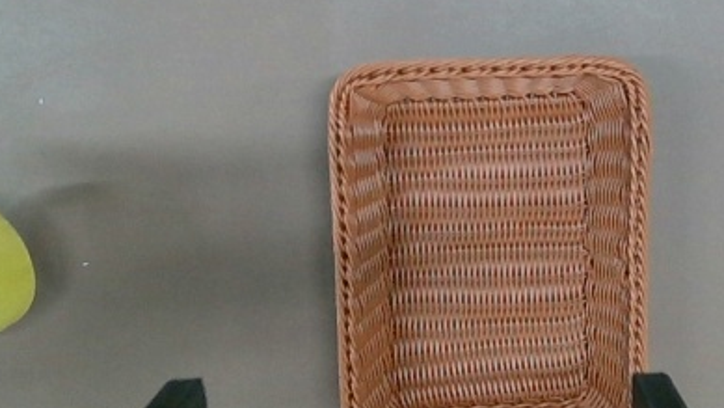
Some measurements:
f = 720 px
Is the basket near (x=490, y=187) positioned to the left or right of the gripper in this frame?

right

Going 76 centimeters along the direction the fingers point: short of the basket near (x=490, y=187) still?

No.

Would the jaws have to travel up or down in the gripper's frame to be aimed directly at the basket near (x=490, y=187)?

Down.

